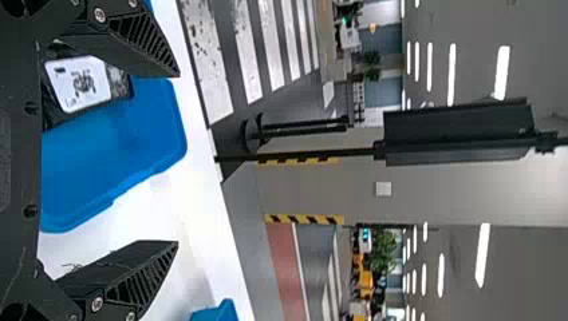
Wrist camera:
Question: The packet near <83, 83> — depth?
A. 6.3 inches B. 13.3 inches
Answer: B

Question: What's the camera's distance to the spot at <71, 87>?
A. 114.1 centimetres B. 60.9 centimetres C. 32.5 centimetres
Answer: C

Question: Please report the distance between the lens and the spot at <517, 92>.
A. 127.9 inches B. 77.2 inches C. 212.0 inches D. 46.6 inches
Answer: A

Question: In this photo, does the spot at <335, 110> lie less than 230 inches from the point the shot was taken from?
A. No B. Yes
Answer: A

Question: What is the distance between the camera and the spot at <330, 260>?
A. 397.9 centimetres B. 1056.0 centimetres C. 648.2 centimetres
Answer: C

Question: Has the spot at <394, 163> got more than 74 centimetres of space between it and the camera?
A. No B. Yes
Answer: B

